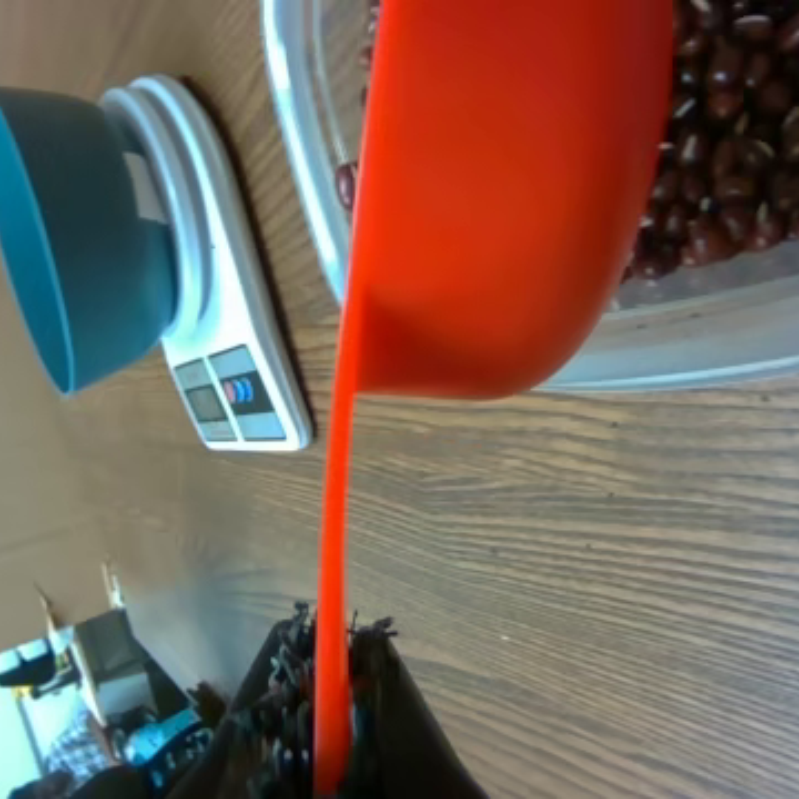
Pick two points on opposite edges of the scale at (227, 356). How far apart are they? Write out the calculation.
True span ≈ 21.2 cm
Opposite edges: (142, 78), (256, 449)
Span in the image = √((256 − 142)² + (449 − 78)²) = 388 px
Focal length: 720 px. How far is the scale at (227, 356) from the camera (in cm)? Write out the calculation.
Distance = focal length × true span / span in the image = 720 × 21.2 / 388 = 39.3 cm
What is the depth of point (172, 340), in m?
0.470
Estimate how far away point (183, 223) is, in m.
0.361
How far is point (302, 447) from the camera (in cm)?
38.2
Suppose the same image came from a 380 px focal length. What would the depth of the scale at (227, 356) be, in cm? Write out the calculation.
Distance = focal length × true span / span in the image = 380 × 21.2 / 388 = 20.8 cm
